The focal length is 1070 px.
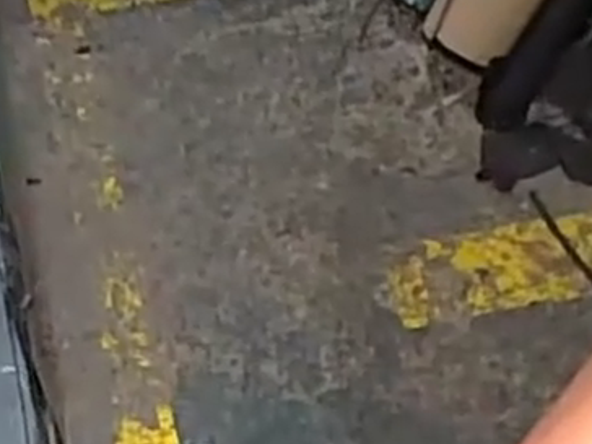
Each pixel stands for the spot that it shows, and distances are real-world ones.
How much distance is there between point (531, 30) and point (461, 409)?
621mm

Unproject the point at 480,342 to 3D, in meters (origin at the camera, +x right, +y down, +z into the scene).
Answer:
(0.258, 0.169, 1.517)

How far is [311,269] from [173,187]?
25.5cm

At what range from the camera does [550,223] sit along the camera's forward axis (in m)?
1.615

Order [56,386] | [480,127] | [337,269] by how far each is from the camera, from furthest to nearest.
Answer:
[480,127] → [337,269] → [56,386]

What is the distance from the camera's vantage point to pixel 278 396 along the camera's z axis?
1446 millimetres

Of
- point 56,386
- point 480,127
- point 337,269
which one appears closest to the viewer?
point 56,386

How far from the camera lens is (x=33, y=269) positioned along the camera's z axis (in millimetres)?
1534

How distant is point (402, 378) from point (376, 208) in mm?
295

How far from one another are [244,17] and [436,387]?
2.459 feet

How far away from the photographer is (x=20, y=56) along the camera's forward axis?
1.813 metres

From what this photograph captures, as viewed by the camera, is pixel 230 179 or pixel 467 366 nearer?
pixel 467 366

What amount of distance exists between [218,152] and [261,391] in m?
0.432

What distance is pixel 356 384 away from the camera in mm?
1455

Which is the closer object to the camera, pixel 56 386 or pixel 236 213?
pixel 56 386

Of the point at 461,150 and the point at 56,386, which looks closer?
the point at 56,386

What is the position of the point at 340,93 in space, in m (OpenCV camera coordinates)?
(0.073, -0.212, 1.777)

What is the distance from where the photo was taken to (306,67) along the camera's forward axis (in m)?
1.786

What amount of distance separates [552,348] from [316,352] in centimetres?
32.7

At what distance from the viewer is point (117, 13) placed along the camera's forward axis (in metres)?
1.870

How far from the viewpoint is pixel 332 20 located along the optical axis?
1.849 m

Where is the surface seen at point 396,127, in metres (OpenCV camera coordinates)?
(0.161, -0.152, 1.751)

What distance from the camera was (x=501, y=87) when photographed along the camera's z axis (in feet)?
5.705
